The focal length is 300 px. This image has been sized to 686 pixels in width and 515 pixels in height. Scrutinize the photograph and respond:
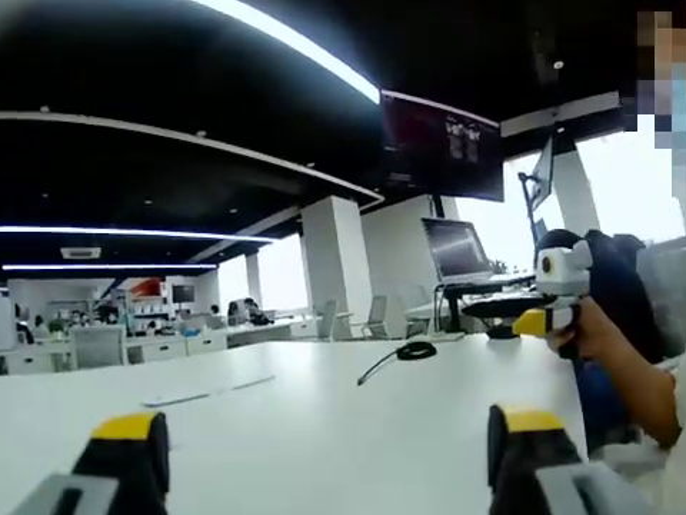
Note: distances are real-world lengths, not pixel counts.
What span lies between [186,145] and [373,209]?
3707 mm

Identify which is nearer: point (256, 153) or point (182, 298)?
point (256, 153)

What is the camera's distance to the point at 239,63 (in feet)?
6.701

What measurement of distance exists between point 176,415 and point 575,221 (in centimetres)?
493.6

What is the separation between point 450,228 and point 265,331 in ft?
7.906

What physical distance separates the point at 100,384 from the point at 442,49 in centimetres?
321.7

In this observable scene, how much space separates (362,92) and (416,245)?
128.80 inches

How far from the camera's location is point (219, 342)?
96.89 inches

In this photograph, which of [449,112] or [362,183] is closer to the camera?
[449,112]

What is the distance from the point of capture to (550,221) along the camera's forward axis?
3.763 metres

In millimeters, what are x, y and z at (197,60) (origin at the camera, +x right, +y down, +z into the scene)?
(-1135, -1630, 1855)

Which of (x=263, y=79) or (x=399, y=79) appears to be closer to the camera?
(x=263, y=79)

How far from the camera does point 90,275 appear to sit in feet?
16.096

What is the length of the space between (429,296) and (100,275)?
6.589 metres

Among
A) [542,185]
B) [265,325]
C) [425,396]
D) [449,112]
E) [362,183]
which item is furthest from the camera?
[362,183]

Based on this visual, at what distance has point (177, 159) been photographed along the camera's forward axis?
304.7 centimetres

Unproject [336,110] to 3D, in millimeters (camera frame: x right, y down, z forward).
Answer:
(-47, -1600, 3012)

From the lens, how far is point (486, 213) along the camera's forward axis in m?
4.398

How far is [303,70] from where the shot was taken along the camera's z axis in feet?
7.637

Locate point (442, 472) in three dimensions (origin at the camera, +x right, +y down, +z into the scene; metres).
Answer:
(0.084, 0.169, 0.185)

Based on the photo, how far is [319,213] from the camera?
16.000ft

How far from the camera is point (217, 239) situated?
19.595ft

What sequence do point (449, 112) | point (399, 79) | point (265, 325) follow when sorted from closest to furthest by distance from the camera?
point (449, 112)
point (399, 79)
point (265, 325)
